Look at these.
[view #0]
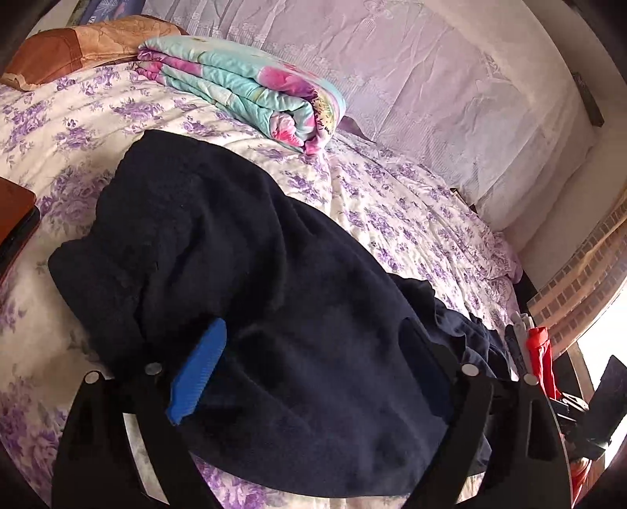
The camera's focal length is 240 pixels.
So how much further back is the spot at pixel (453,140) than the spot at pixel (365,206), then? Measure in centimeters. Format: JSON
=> {"answer_cm": 22.9}
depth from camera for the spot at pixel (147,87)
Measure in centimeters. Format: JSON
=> {"answer_cm": 24.4}
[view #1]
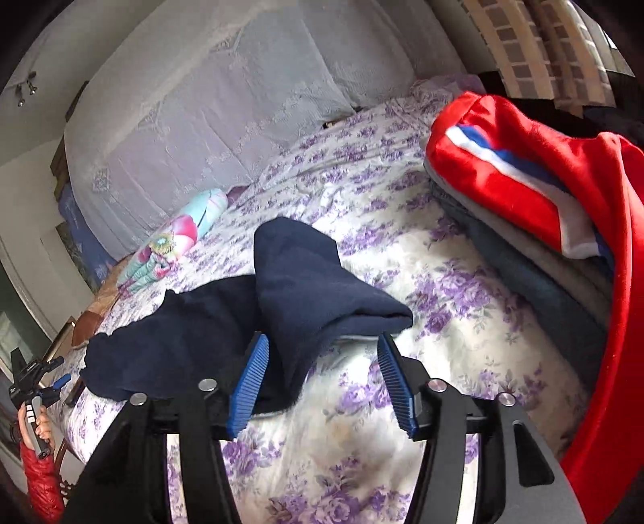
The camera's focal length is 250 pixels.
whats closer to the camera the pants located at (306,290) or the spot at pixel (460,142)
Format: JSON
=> {"answer": "pants located at (306,290)"}
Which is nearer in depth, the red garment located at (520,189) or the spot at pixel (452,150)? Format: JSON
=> {"answer": "red garment located at (520,189)"}
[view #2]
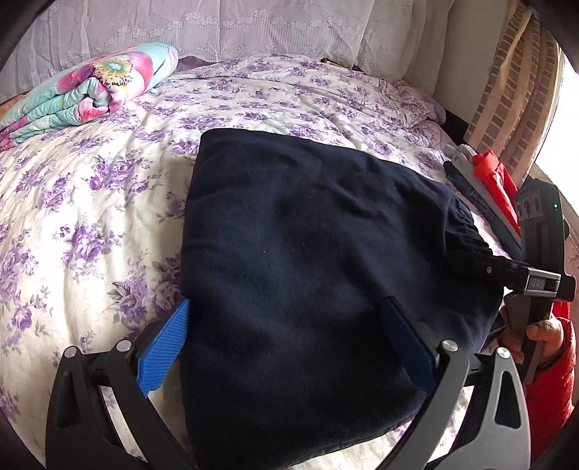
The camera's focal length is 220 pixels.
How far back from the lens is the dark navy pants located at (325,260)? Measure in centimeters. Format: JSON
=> {"answer_cm": 12.0}
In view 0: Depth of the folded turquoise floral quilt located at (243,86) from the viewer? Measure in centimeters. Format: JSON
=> {"answer_cm": 31.1}
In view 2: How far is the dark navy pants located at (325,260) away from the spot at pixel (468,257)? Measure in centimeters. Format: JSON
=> {"answer_cm": 12.0}
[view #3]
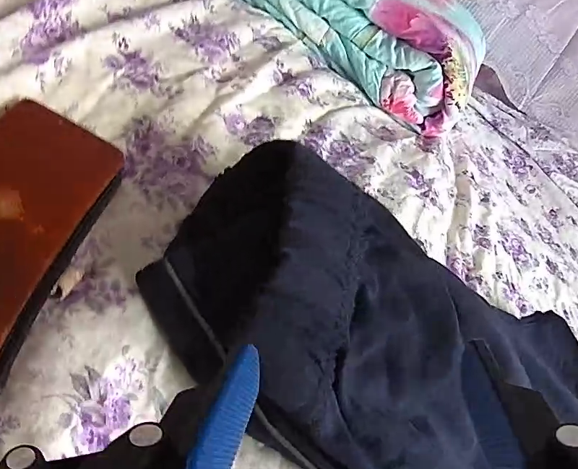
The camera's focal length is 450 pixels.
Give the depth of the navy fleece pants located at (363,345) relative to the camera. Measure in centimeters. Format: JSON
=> {"answer_cm": 20.5}
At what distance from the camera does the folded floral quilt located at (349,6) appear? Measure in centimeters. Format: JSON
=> {"answer_cm": 46.4}
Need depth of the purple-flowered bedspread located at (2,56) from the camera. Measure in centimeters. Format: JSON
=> {"answer_cm": 21.5}
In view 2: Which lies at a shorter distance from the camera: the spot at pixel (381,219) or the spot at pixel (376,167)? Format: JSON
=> {"answer": "spot at pixel (381,219)"}
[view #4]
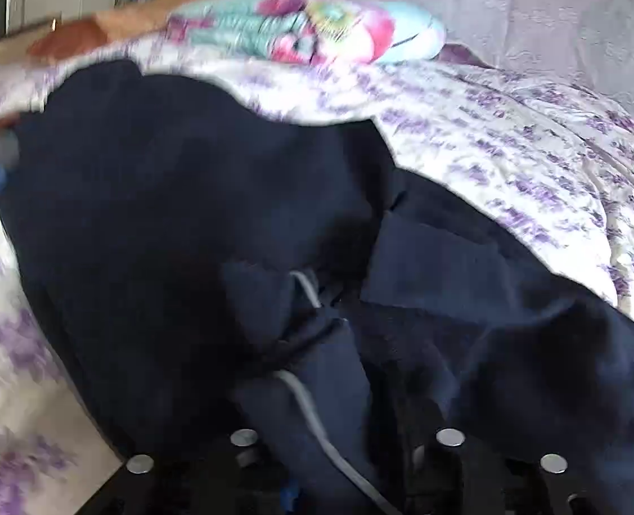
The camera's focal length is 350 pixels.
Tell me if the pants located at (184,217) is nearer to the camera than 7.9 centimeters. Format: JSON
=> {"answer": false}
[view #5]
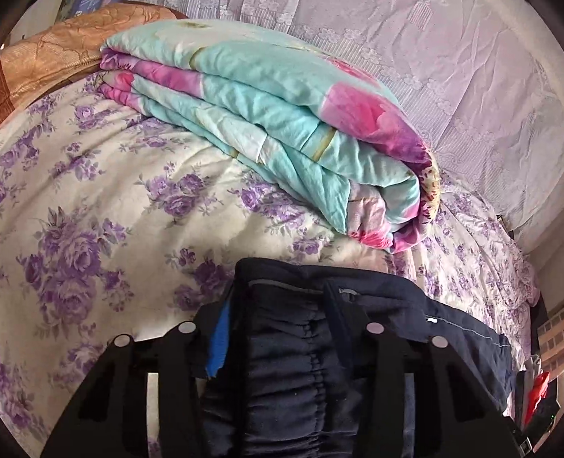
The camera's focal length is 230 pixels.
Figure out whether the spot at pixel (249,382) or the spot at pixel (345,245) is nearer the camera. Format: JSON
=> {"answer": "spot at pixel (249,382)"}
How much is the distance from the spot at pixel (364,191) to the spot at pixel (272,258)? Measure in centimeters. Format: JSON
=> {"answer_cm": 9.7}
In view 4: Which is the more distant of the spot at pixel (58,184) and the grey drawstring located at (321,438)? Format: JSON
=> {"answer": "spot at pixel (58,184)"}
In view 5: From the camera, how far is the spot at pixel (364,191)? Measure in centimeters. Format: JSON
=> {"answer_cm": 17.9}
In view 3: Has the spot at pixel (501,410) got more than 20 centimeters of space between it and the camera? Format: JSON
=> {"answer": false}
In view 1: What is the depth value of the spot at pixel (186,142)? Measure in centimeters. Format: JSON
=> {"answer_cm": 78.6}
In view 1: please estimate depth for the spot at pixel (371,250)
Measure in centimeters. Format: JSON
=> {"answer_cm": 26.3}
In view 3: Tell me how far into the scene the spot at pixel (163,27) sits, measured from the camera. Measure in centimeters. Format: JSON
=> {"answer_cm": 33.7}
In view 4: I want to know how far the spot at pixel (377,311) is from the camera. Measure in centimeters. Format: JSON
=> {"answer_cm": 13.8}
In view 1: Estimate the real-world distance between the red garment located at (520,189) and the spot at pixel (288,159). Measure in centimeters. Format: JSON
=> {"answer_cm": 71.6}
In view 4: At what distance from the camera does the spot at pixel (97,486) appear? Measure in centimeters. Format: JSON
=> {"answer_cm": 7.8}
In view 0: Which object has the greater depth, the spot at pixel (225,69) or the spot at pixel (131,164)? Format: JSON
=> {"answer": "spot at pixel (225,69)"}
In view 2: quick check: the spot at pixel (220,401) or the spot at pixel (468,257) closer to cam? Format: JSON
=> {"answer": "spot at pixel (220,401)"}
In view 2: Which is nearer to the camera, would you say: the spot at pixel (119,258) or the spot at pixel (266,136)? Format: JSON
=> {"answer": "spot at pixel (119,258)"}
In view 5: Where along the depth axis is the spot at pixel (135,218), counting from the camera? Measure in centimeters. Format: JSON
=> {"answer_cm": 11.5}
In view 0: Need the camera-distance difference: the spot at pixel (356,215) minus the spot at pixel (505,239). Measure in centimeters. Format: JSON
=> {"answer_cm": -46.5}
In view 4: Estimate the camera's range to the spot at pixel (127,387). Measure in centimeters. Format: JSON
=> {"answer_cm": 10.5}
